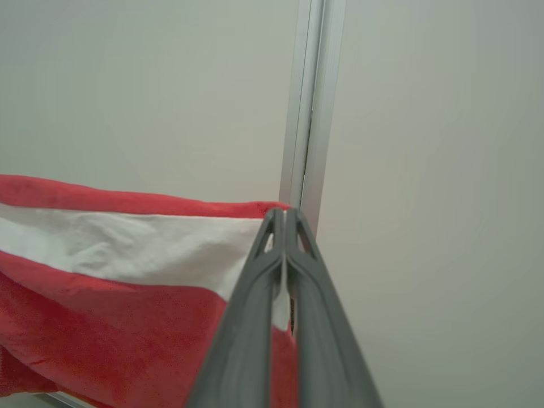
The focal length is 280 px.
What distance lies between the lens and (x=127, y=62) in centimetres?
53.3

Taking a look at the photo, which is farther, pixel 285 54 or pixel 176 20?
pixel 176 20

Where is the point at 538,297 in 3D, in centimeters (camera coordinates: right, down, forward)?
(37.1, 13.1, 35.4)

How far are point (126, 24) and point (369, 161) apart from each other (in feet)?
1.704

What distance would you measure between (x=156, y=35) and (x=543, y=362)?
0.818 meters

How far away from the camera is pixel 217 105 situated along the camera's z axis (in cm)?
48.4

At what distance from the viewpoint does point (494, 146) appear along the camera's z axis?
356 millimetres

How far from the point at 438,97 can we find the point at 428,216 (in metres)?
0.169

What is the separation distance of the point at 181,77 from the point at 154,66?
0.062m

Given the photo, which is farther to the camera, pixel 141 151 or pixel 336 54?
pixel 141 151

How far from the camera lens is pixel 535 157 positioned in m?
0.340

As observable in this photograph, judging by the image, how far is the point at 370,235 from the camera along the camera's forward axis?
0.421m

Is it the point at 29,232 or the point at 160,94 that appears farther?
the point at 160,94

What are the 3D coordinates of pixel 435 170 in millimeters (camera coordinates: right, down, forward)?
(235, -49, 383)

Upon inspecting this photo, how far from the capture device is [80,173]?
594mm

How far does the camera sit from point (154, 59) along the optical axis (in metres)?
0.515

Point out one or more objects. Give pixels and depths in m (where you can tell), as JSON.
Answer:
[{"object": "garment", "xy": [97, 249]}, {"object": "metal frame post", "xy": [307, 102], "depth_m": 0.438}]

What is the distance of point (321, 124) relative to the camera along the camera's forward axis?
0.433 meters
